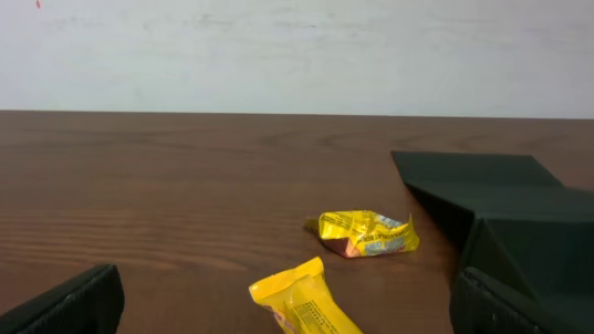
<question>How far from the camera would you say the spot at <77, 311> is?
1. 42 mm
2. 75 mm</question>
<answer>2. 75 mm</answer>
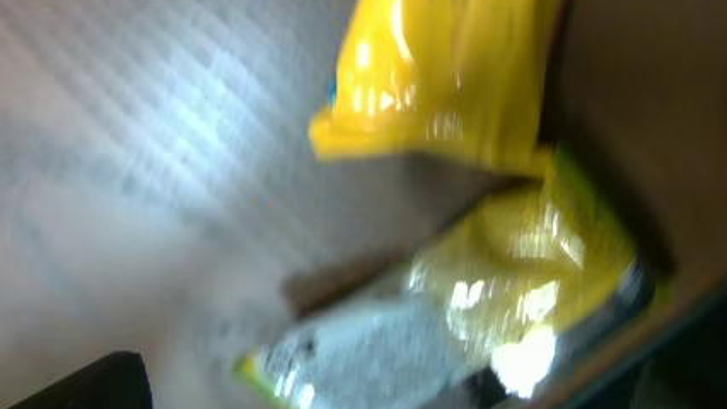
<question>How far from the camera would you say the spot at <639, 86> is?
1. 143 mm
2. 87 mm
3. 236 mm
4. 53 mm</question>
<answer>1. 143 mm</answer>
